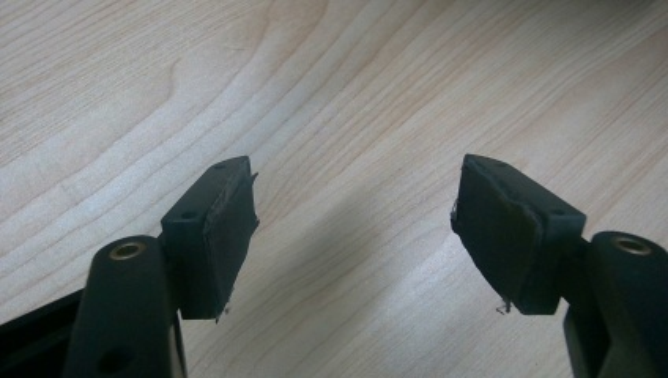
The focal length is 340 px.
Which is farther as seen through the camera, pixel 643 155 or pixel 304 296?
pixel 643 155

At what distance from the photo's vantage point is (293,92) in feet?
0.508

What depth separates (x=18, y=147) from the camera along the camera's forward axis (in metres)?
0.140

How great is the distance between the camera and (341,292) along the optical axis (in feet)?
0.458

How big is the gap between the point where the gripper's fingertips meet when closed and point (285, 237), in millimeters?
49

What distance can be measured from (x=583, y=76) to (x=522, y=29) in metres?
0.039

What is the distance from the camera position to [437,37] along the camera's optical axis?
0.167 meters

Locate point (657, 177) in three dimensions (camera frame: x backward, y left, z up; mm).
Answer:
(-163, -156, 6)

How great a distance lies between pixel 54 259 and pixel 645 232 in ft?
0.835

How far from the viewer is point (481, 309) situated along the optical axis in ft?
0.471

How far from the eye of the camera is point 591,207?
157mm

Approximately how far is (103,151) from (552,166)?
0.656 ft

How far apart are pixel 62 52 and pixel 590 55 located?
0.826 feet

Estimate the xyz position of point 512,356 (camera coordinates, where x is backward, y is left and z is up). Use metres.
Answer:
(-0.141, -0.074, -0.070)

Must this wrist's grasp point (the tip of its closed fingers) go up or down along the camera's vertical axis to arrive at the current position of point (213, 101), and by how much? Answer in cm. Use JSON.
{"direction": "up", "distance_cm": 3.4}

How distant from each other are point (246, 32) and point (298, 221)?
92mm

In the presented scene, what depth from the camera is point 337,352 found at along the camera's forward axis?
0.443 ft

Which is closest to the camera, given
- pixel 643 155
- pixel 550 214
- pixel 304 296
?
pixel 550 214

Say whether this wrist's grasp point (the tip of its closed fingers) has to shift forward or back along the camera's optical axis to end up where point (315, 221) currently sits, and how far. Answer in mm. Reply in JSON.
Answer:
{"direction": "forward", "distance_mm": 37}

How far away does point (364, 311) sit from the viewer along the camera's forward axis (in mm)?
139

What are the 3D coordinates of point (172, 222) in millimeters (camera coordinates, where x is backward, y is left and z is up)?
(-72, 34, -7)

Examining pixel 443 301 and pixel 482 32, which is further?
pixel 482 32

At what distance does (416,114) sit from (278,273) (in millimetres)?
94

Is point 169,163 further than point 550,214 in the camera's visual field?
Yes

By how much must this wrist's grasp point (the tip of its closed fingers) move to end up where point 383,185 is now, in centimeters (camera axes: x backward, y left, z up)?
(-4.2, -1.7, -0.3)

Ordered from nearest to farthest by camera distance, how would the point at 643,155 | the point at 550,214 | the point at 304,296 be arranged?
the point at 550,214
the point at 304,296
the point at 643,155

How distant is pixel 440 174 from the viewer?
0.153 meters
